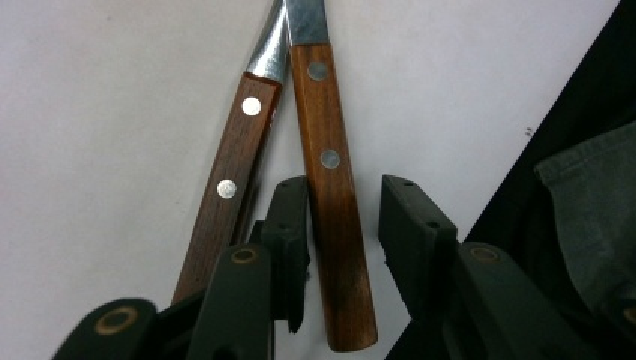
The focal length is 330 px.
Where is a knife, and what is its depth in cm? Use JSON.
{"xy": [347, 300], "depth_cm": 10.2}
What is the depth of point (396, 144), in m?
0.114
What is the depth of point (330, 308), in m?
0.103
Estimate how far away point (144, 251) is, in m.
0.110
